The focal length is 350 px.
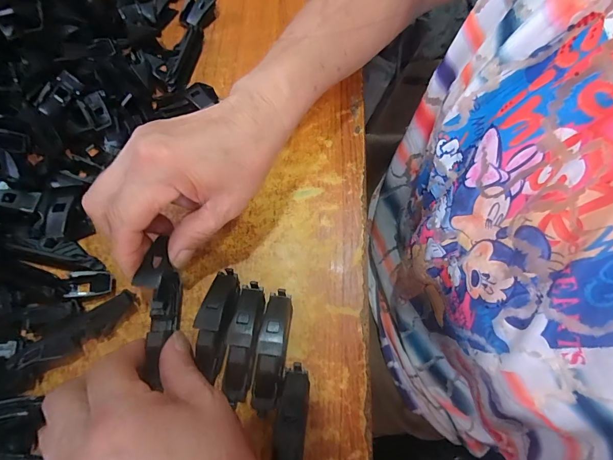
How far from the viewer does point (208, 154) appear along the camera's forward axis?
0.20 m

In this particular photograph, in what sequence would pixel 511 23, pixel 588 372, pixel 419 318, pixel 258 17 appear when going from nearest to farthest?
pixel 588 372 < pixel 511 23 < pixel 419 318 < pixel 258 17

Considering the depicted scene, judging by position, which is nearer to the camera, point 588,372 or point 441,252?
point 588,372

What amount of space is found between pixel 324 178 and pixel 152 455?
221 millimetres

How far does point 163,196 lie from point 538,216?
21.3cm

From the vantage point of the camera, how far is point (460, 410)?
34.6 cm

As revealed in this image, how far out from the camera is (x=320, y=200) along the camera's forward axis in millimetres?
294

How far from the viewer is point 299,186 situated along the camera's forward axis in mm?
301

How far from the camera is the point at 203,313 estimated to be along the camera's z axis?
0.794ft

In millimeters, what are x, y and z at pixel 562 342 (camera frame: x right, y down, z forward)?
(137, 60, 180)

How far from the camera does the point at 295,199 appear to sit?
0.971 feet

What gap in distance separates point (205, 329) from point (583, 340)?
0.719ft

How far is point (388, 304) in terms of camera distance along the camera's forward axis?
0.39 m

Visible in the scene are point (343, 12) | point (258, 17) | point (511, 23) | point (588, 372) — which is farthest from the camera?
point (258, 17)

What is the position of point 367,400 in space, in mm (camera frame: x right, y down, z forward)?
(43, 119, 241)

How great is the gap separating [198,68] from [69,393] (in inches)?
11.60

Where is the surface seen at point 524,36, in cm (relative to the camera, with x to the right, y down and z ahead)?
(11.6, -10.3, 17.9)

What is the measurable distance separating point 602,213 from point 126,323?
1.005ft

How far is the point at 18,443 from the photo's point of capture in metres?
0.23

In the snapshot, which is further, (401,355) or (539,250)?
(401,355)

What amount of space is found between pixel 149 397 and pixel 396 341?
263 millimetres

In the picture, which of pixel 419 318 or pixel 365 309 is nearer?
pixel 365 309

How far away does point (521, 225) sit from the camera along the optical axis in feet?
0.65
